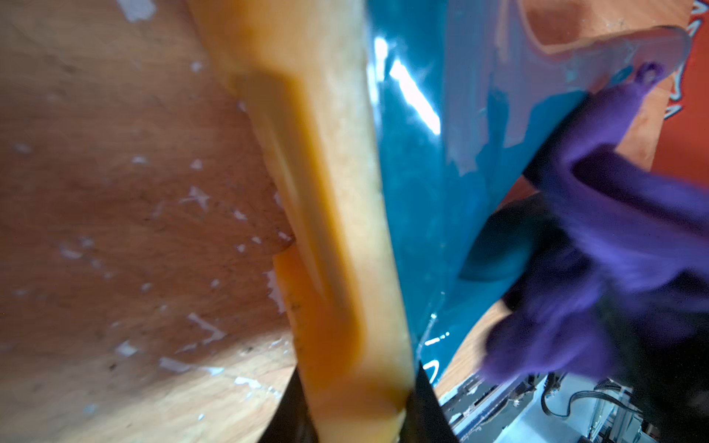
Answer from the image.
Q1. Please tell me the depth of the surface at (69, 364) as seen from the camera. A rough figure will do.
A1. 8 cm

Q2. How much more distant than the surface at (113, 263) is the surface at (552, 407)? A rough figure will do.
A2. 29 cm

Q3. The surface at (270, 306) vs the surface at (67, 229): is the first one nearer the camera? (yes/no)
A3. no

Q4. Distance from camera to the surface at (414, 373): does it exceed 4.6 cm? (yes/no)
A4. yes

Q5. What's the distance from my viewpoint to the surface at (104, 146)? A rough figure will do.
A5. 7 cm

